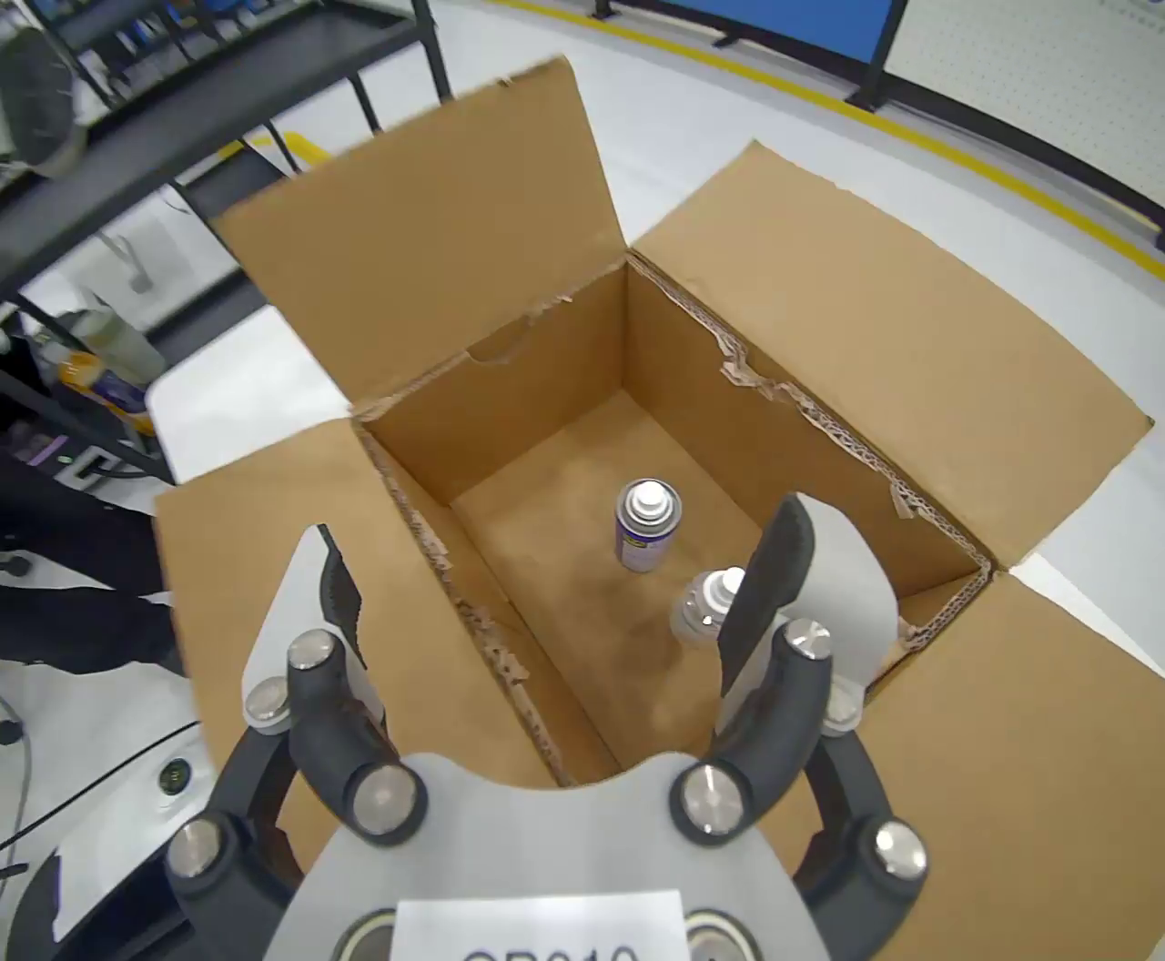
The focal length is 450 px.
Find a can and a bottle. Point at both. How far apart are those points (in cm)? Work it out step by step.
Can: pixel (647, 526), depth ≈ 29.5 cm
Bottle: pixel (704, 607), depth ≈ 27.3 cm
Gap across the image ≈ 5.7 cm
Depth gap = 29.5 − 27.3 = 2.2 cm
Straight-line distance = √(gap across the image² + depth gap²) = √(5.7² + 2.2²) = 6.1 cm
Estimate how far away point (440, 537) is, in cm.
29.4
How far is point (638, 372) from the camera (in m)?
0.41
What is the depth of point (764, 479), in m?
0.34
